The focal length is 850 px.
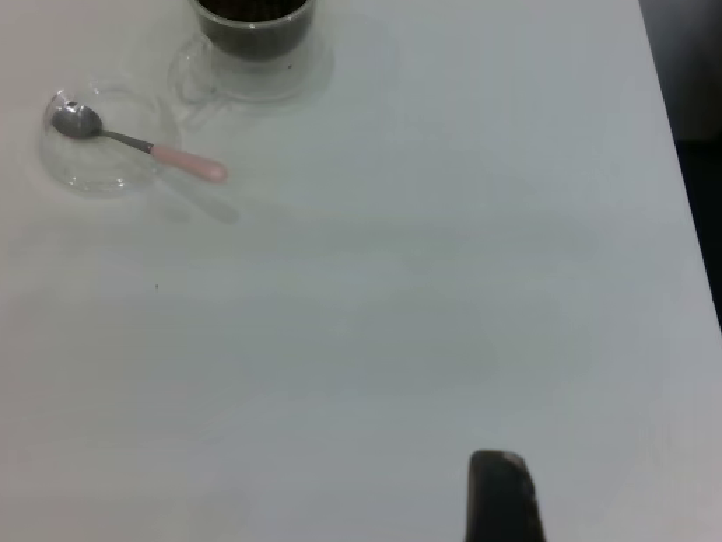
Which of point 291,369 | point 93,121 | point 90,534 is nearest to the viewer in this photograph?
point 90,534

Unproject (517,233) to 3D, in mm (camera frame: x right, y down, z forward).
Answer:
(100, -24, 546)

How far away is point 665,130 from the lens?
1.941 ft

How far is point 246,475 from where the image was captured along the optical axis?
0.463 metres

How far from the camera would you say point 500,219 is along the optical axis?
1.807 feet

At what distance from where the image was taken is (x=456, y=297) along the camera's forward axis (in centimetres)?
52.1

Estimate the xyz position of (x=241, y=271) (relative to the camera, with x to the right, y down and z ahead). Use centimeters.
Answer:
(-7.4, 0.0, 52.4)

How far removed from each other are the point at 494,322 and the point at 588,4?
28.2cm

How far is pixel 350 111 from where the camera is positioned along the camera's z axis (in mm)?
588

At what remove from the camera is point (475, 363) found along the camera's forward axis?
50.1 cm

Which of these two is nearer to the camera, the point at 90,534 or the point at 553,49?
the point at 90,534

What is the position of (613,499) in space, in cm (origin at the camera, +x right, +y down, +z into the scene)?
(13.7, 12.4, 46.6)

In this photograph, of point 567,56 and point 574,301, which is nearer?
point 574,301

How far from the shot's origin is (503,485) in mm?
111

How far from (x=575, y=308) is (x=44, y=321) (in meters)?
0.318

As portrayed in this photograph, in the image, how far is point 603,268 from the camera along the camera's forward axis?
53.7 centimetres

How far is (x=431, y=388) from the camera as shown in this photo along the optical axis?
1.615 ft

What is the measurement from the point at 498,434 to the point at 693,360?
0.128m

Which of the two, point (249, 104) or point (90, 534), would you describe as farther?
point (249, 104)

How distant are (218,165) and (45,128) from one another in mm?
147

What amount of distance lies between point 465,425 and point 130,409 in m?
0.188

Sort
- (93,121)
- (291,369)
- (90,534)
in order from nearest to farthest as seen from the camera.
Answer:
(90,534)
(291,369)
(93,121)

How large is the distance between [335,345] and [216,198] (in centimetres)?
12.8
